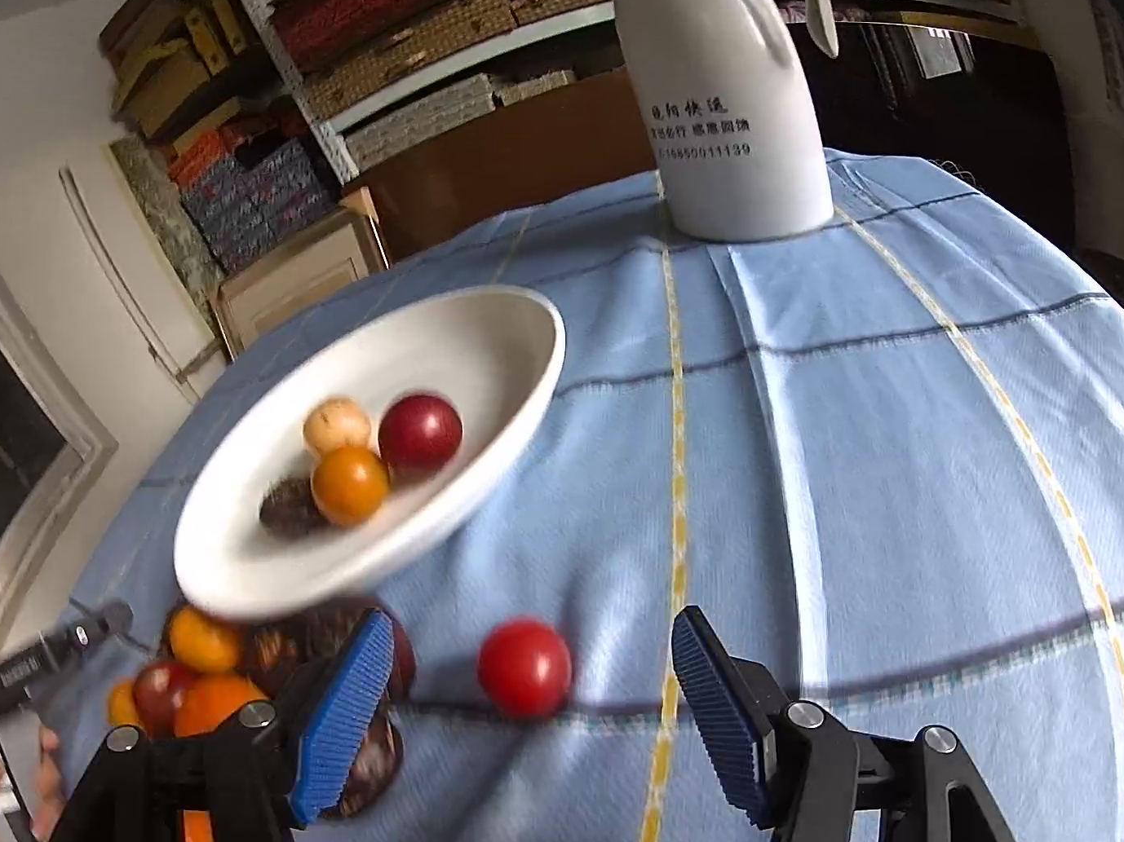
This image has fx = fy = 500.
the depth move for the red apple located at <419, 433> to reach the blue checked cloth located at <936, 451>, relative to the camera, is closer
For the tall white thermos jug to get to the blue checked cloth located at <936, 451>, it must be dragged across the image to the right.
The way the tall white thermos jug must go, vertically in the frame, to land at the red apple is down.
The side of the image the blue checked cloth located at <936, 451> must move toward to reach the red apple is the left.
